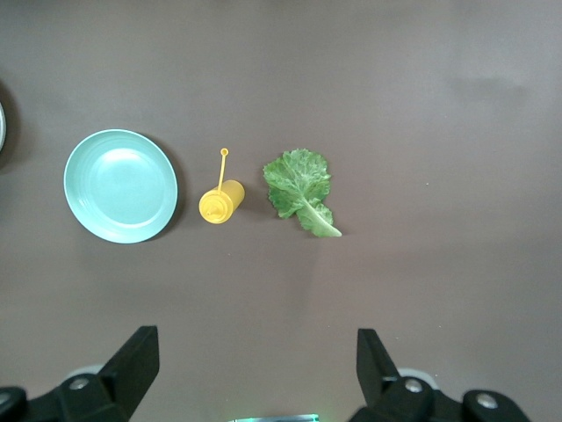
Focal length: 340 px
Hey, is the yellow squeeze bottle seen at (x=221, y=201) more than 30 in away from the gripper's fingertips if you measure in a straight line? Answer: no
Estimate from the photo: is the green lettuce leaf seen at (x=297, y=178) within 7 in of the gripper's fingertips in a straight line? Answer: no
